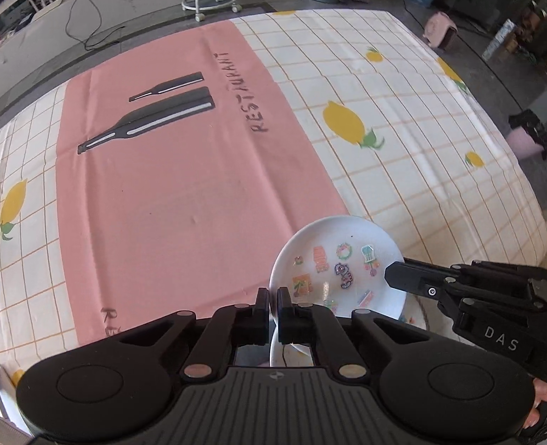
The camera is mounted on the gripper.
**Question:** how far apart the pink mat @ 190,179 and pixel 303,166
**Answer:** 11.4 cm

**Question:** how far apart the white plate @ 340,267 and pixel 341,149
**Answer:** 15.1 cm

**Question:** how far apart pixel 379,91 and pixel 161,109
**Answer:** 29.2 cm

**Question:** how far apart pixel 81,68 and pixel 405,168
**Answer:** 136.1 cm

